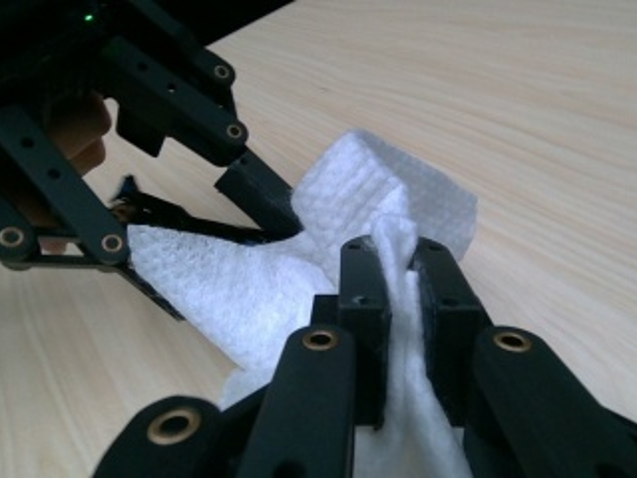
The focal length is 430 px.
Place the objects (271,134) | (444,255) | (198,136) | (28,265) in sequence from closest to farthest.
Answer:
1. (444,255)
2. (28,265)
3. (198,136)
4. (271,134)

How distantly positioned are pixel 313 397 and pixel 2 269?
32.4 cm

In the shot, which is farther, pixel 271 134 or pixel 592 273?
pixel 271 134

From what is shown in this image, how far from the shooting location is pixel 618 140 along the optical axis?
233mm

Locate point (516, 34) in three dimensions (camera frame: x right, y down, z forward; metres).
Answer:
(0.165, -0.170, 0.347)

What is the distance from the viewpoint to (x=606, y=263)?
18.3 cm

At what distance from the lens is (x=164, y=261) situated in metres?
0.108

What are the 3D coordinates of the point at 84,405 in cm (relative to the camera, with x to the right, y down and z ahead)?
(-10.8, 7.7, 20.8)

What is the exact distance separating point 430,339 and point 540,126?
232mm

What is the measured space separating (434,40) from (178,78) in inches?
11.90

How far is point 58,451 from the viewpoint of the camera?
0.639 feet

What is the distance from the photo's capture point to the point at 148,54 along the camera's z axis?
0.152 metres

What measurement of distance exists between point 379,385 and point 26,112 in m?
0.127

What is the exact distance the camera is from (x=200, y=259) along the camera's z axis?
110mm

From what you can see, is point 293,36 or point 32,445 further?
point 293,36

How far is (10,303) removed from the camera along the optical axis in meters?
0.275

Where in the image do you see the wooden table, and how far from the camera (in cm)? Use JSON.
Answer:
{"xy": [572, 120], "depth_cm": 25.5}

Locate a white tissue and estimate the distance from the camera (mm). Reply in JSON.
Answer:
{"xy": [235, 285], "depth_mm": 107}

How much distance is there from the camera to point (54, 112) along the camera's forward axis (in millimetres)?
152
